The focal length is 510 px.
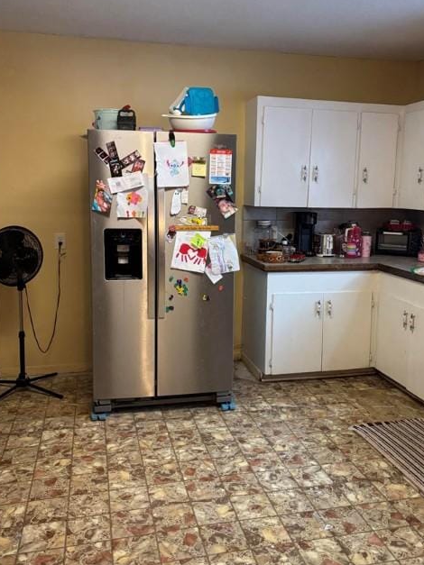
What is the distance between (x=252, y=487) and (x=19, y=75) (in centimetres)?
310

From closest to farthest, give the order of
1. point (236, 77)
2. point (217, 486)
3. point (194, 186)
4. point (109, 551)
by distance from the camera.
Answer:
point (109, 551)
point (217, 486)
point (194, 186)
point (236, 77)

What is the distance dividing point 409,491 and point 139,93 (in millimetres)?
3129

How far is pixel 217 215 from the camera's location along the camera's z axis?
3.16 m

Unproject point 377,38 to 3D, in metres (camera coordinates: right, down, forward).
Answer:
(1.18, -1.74, 3.54)

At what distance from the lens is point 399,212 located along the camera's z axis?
4402mm

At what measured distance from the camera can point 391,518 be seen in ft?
7.51

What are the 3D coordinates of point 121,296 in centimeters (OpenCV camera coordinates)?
(-56, 8, 314)

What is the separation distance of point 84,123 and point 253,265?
5.40 feet

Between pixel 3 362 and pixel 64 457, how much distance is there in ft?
4.56

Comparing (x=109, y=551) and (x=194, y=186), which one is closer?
(x=109, y=551)

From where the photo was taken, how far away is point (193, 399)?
340cm

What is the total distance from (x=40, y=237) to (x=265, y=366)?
1919 mm

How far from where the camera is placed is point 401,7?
292 cm

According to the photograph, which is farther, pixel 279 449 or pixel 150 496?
pixel 279 449

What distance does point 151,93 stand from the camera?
3788mm

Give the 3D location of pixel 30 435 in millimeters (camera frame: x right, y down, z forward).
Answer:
(-1052, 886, 2993)

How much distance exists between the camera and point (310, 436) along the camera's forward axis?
3016 millimetres

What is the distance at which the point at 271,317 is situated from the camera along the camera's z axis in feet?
12.1

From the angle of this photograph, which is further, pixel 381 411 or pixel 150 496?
pixel 381 411

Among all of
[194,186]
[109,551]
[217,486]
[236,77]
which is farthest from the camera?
[236,77]

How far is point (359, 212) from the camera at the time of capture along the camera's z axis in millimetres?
4298

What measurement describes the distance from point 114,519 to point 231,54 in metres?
3.28
